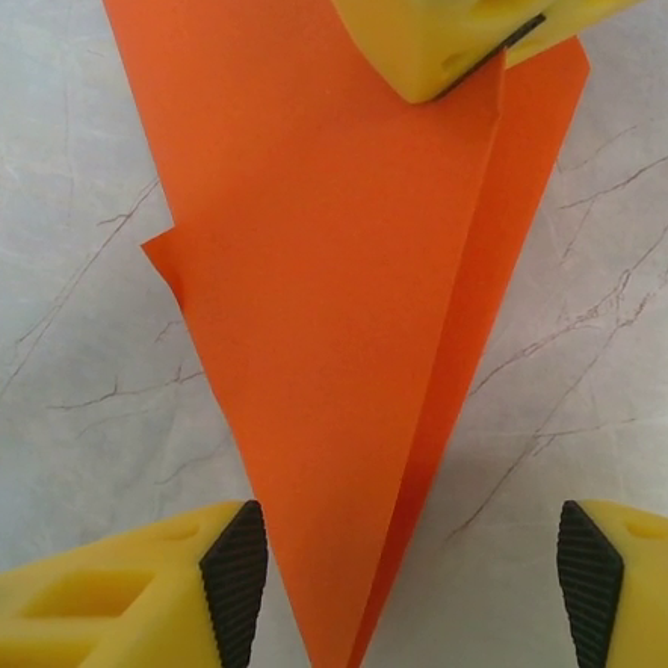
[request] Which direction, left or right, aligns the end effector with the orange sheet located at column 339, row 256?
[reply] left
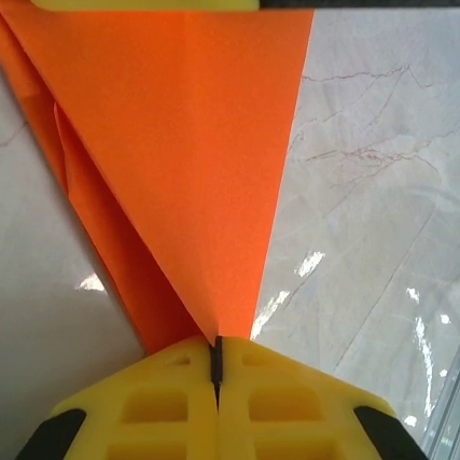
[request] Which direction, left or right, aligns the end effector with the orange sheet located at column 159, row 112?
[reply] left
